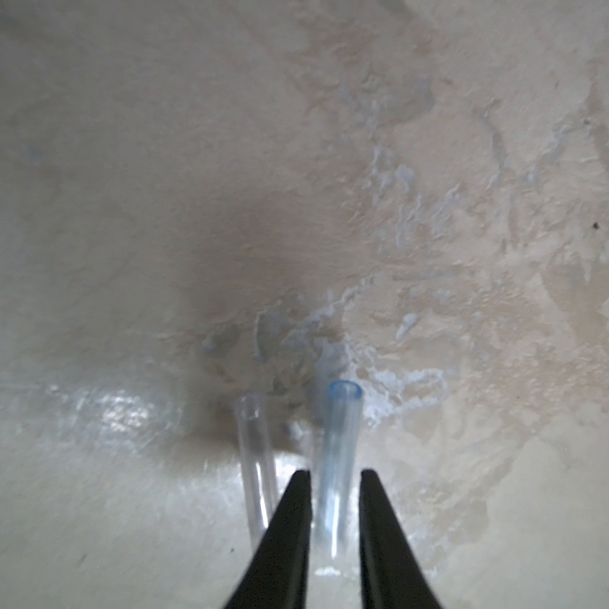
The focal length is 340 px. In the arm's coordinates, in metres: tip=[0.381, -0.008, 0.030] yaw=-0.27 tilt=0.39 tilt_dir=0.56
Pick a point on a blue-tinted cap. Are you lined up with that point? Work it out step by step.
Blue-tinted cap: pixel (340, 437)
Spot straight below the gripper: (329, 461)
Offset right in the picture ≈ 0.003 m
Offset up in the picture ≈ 0.007 m
Picture right, in the arm's axes = (cos(yaw), sin(yaw)) = (cos(-0.27), sin(-0.27)) = (0.964, -0.267)
Picture up, in the arm's axes = (-sin(yaw), cos(yaw)) = (0.267, 0.964)
Move = offset right × picture right + offset up × picture up = 0.003 × (0.964, -0.267) + 0.007 × (0.267, 0.964) = (0.005, 0.006) m
Target = tip + move = (0.381, -0.008) + (0.005, 0.006) = (0.386, -0.002) m
Length of the move = √(0.005² + 0.006²) = 0.008 m
Lined up (within 0.02 m)? 0.008 < 0.02, so yes
